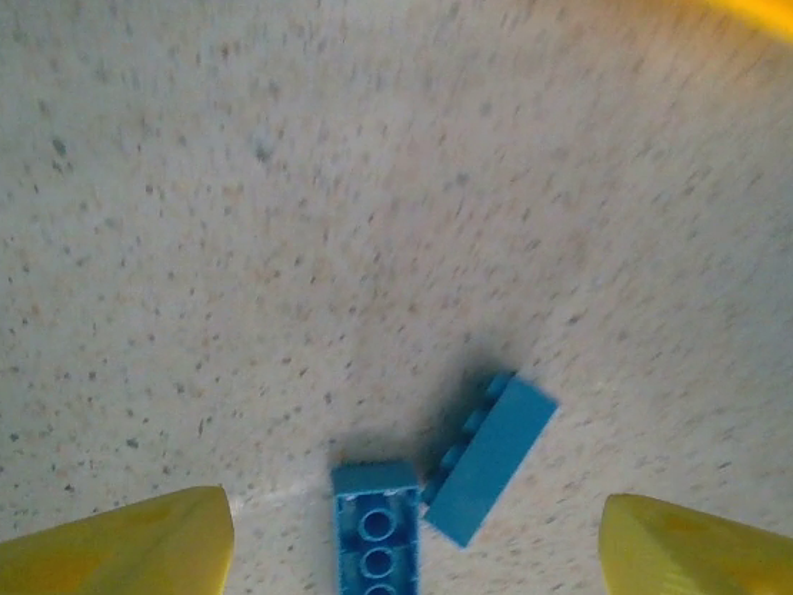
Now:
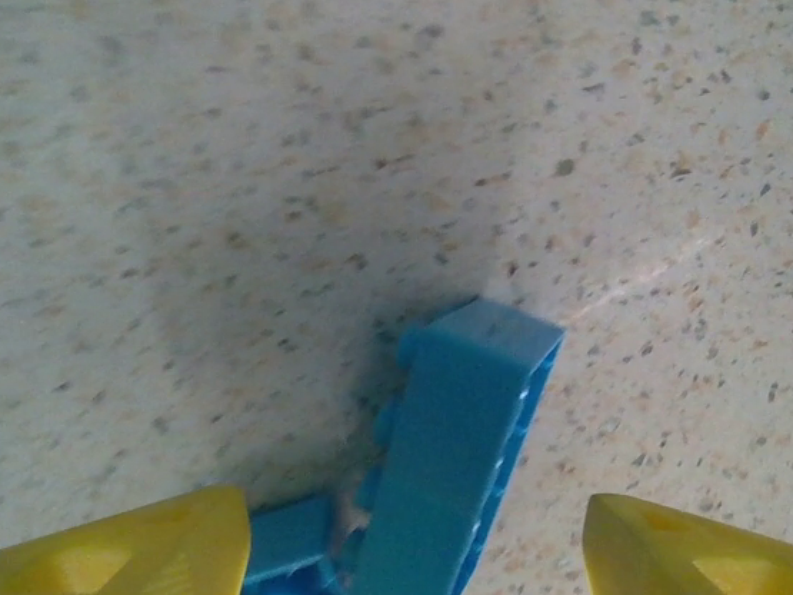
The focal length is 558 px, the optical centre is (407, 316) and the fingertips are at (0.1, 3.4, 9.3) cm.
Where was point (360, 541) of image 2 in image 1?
[442, 484]
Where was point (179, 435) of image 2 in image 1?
[336, 406]
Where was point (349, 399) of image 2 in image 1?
[434, 409]
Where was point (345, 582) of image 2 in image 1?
[421, 509]
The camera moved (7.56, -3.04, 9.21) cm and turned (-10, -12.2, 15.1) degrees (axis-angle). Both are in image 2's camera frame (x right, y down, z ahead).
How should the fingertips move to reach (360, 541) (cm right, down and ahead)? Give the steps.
Match in image 1: (442, 484)
Lens distortion: small
Corrected for the turn = (442, 484) rotated by (10, 12.2, -15.1) degrees = (591, 357)
Disparity in x = 591 − 360 = 231 px
Pixels from centre = 591 − 407 = 184 px
Depth = (focal length × move right − pixels from centre × move ahead) / disparity = (558 × 7.56 − 184 × 9.21) / 231 = (4218.48 − 1694.64) / 231 = 2523.84 / 231 = 10.9 cm
Right of the camera = (x − centre x) × depth / focal length = (360 − 407) × 10.9 / 558 = -0.9 cm
Down from the camera = (y − centre y) × depth / focal length = (541 − 316) × 10.9 / 558 = 4.4 cm
From the fingertips = (right, down, depth) − fingertips = (-0.9, 4.4, 10.9) − (0.1, 3.4, 9.3) = (-1.0, 1.0, 1.6) cm
If I closed now, would that point be between the fingertips? maybe
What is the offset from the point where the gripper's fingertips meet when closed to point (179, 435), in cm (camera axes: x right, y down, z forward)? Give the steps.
Match in image 1: (336, 406)
Lens distortion: small
Corrected for the turn = (336, 406) rotated by (10, 12.2, -15.1) degrees = (467, 308)
Disparity in x = 467 − 179 = 288 px
Pixels from centre = 467 − 407 = 60 px
Depth = (focal length × move right − pixels from centre × move ahead) / disparity = (558 × 7.56 − 60 × 9.21) / 288 = (4218.48 − 552.6) / 288 = 3665.88 / 288 = 12.7 cm
Right of the camera = (x − centre x) × depth / focal length = (179 − 407) × 12.7 / 558 = -5.2 cm
Down from the camera = (y − centre y) × depth / focal length = (435 − 316) × 12.7 / 558 = 2.7 cm
From the fingertips = (right, down, depth) − fingertips = (-5.2, 2.7, 12.7) − (0.1, 3.4, 9.3) = (-5.3, -0.7, 3.4) cm
If I closed now, would that point be between the fingertips? no
